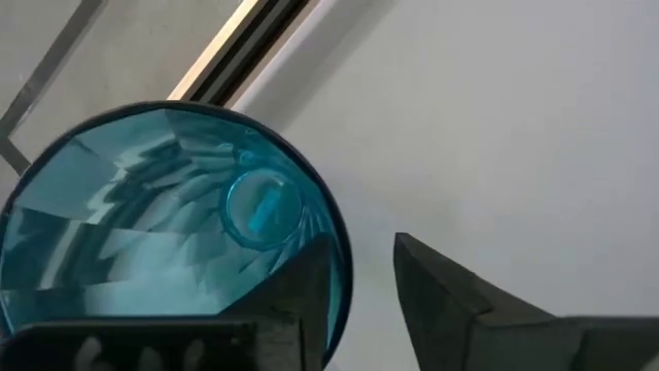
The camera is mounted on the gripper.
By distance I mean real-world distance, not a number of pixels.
* **range point 608,98 to point 556,79:** 1.1 inches
* **depth of point 608,98:** 7.2 inches
* **point 350,54 depth estimate:** 8.4 inches
* **point 594,275 observed depth:** 7.5 inches
* **point 638,331 depth (from camera):** 1.4 inches
* **real distance point 638,331 to point 568,233:** 7.5 inches
* **d(point 206,70, point 594,275):** 10.6 inches
